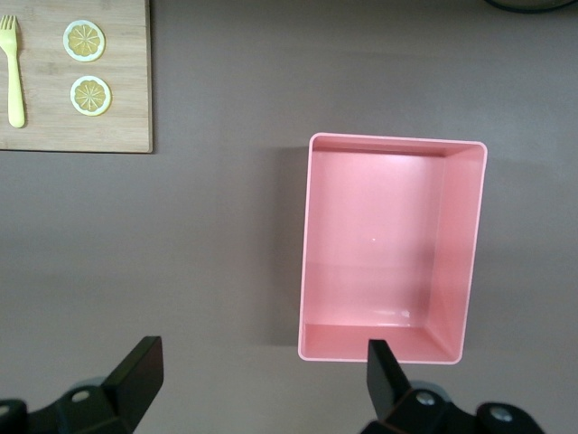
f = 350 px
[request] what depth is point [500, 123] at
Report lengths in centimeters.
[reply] Point [500, 123] has a depth from the camera of 56.4 cm.
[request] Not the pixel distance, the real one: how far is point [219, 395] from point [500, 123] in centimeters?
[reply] The distance from point [219, 395] to point [500, 123] is 66.4 cm.
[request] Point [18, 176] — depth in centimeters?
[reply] The estimated depth of point [18, 176] from the camera is 55.6 cm.
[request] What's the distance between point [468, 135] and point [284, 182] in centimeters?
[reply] A straight line from point [468, 135] to point [284, 182] would be 31.0 cm long.
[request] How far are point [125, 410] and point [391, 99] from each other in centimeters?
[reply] The distance of point [125, 410] from point [391, 99] is about 55.0 cm.
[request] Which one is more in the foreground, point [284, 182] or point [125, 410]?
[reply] The nearer to the camera, of point [284, 182] and point [125, 410], is point [125, 410].
